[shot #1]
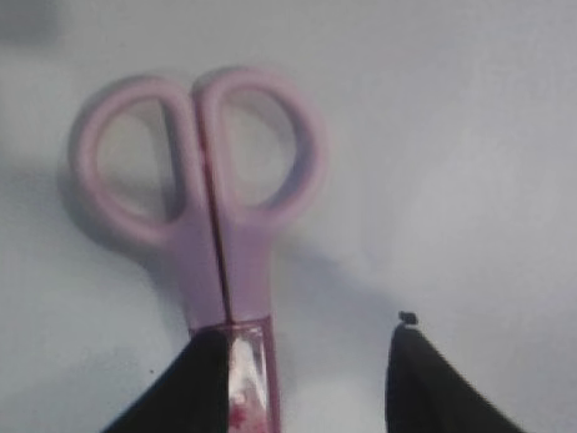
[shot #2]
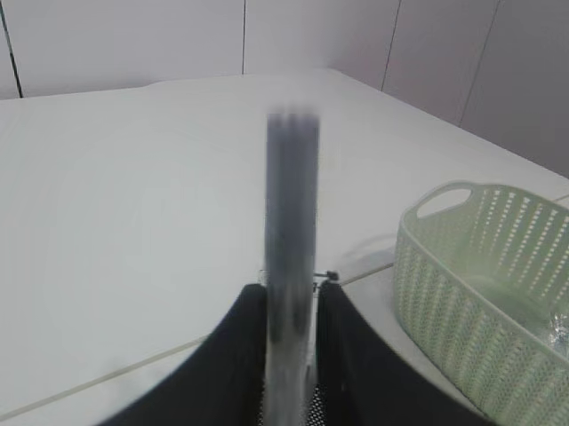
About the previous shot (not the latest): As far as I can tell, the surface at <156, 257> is 13.9cm from the camera.
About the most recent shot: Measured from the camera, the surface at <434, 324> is 31.3cm away.
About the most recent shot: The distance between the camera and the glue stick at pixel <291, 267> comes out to 11.2cm.
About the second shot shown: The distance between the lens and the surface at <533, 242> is 38.6cm.
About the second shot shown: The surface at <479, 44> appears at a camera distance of 123.4cm.
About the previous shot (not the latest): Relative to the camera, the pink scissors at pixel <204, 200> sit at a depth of 13.6cm.
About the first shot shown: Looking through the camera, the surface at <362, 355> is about 14.7cm away.
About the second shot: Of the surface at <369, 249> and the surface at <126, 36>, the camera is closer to the surface at <369, 249>.
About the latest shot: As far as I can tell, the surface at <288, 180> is 10.7cm from the camera.
